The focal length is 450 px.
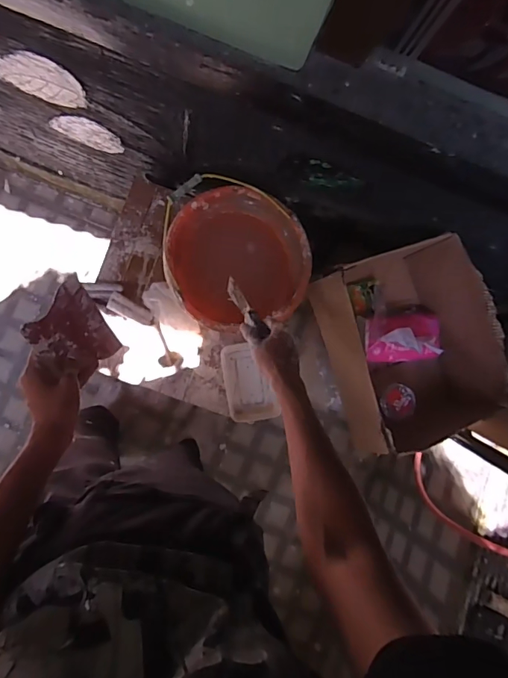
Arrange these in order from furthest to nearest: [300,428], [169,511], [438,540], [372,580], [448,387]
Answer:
[438,540], [448,387], [300,428], [169,511], [372,580]

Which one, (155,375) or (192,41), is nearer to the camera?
(192,41)

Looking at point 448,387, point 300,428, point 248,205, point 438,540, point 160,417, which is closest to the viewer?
point 300,428

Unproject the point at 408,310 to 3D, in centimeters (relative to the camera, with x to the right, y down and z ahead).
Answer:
(34.0, -6.4, 103.0)

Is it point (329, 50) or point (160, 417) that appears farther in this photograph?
point (160, 417)

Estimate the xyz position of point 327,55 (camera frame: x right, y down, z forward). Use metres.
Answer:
(0.091, -0.364, 0.576)

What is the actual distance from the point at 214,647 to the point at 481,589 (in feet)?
2.780

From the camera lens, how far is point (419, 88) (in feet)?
1.969

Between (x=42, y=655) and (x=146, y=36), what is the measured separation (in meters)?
0.680

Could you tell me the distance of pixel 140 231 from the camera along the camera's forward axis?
1.003 m

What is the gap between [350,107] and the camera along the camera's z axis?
587 millimetres

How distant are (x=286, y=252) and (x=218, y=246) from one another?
14.3 centimetres

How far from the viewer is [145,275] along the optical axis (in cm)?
100.8

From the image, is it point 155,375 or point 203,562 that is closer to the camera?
point 203,562

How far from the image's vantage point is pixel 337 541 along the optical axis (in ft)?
1.545

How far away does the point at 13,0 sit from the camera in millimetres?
581

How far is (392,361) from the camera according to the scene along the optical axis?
968 millimetres

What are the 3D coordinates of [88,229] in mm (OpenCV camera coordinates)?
(-550, -360, 1419)

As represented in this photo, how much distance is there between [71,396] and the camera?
0.527m

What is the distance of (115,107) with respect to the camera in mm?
808

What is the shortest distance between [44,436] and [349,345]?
552 millimetres

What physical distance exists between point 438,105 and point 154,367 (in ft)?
2.333

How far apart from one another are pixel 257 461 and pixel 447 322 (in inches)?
28.49
